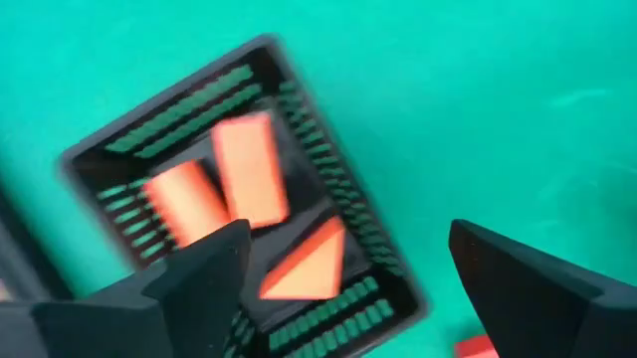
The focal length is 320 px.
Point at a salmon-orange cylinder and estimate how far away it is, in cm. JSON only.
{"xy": [184, 198], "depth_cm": 16.9}
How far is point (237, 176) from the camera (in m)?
0.167
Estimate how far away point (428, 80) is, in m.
0.203
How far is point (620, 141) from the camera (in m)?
0.219
